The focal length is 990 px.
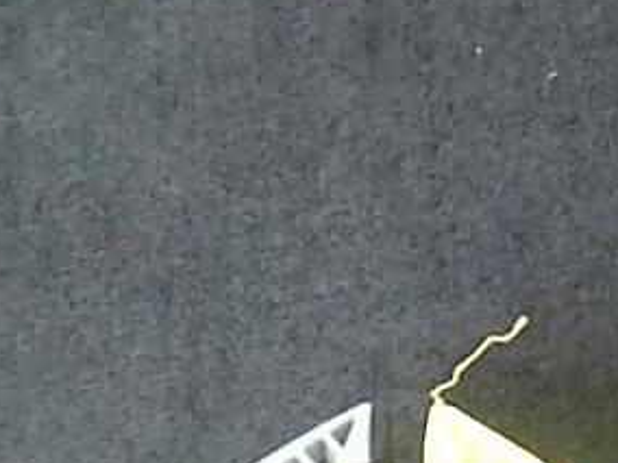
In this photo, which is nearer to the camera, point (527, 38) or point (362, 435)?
point (362, 435)

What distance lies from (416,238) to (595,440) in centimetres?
3.6

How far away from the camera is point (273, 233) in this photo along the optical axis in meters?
0.143

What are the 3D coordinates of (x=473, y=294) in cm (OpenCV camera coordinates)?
(2.2, 0.9, 13.3)

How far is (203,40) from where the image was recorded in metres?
0.149

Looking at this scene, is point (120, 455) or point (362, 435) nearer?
point (362, 435)

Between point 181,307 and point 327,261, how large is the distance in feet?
0.075

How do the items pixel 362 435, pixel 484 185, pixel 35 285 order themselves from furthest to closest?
pixel 35 285 → pixel 484 185 → pixel 362 435

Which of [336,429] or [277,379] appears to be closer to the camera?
[336,429]

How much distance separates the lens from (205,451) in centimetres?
14.3

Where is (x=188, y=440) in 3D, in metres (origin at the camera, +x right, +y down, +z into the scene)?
(-0.017, 0.030, 0.144)

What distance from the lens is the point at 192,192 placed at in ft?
0.484

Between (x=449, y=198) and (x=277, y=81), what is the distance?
3.1 cm

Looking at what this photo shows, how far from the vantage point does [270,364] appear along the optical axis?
0.141m

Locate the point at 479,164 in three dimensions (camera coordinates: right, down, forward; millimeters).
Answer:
(23, -9, 134)

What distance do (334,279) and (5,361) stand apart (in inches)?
2.06

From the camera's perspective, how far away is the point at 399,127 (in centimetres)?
13.9

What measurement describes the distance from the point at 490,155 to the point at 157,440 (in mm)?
63

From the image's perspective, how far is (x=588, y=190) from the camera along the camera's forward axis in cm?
12.9

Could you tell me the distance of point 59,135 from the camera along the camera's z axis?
0.509 feet

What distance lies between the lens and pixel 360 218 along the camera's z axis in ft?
0.457

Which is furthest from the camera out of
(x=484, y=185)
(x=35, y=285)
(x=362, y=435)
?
(x=35, y=285)

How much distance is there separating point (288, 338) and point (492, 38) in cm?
5.1
